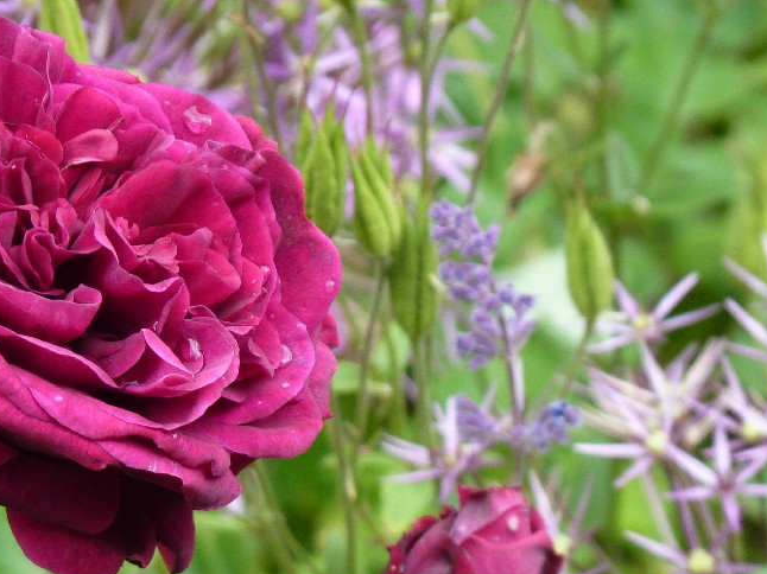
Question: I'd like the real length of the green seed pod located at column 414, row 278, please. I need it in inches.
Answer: 0.9in

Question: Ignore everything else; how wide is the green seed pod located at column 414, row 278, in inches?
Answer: 0.3in

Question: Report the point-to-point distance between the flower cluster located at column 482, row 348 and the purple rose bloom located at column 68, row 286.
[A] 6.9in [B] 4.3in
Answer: B

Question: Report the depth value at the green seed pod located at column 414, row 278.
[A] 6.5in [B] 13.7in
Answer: B

